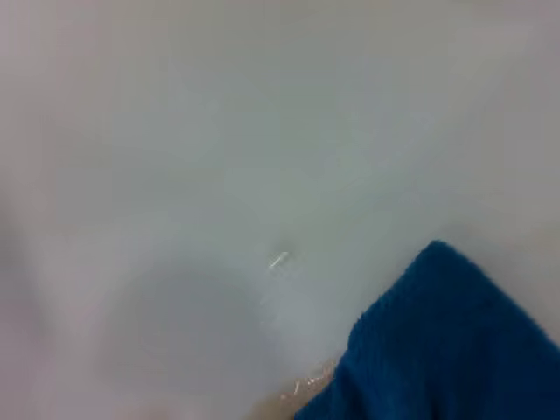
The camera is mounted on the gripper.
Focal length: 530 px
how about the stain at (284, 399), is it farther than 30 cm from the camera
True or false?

false

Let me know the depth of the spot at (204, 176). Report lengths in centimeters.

24.0 cm

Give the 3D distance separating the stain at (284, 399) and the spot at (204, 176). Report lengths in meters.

0.103 m

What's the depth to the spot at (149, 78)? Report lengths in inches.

9.9 in

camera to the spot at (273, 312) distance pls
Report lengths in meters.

0.227 m

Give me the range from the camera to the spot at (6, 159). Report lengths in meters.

0.265 m

